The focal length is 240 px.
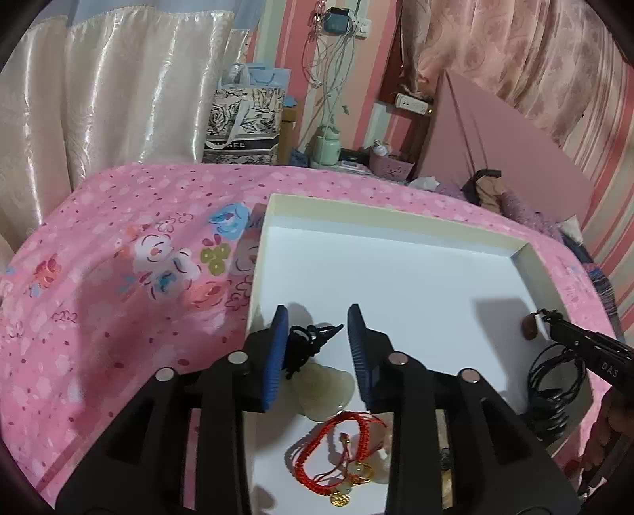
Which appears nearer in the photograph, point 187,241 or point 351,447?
point 351,447

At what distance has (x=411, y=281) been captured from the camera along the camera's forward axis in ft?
0.639

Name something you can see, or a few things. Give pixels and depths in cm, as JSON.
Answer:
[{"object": "pink floral bedspread", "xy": [118, 277], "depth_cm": 13.2}, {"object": "shallow white cardboard tray", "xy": [396, 226], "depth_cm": 21.5}]

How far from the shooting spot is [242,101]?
0.501 m

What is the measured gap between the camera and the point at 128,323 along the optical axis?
0.371ft

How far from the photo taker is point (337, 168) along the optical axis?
97.7cm

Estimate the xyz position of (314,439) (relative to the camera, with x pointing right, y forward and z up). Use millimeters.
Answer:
(-1, 99, -95)

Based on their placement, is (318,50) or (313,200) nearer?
(313,200)

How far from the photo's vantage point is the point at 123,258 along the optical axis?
14.3 cm

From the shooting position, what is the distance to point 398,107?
862 millimetres

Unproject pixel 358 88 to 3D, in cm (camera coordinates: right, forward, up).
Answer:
(17.3, 83.5, 67.8)

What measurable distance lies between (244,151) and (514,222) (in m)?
0.631

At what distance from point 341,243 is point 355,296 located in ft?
0.169

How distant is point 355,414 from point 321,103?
1045 mm

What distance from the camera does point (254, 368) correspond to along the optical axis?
0.071 metres

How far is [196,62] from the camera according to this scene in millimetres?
307

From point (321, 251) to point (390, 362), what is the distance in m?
0.132

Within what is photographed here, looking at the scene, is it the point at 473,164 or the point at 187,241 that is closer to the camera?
the point at 187,241
